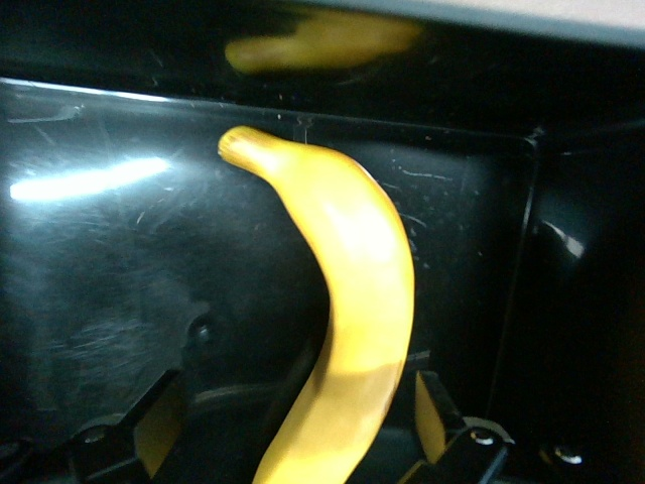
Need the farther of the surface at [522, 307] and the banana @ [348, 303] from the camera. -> surface at [522, 307]
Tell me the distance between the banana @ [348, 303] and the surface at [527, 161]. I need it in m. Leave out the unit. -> 0.112
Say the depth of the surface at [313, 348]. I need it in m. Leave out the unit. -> 0.194
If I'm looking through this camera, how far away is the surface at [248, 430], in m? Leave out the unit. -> 0.201
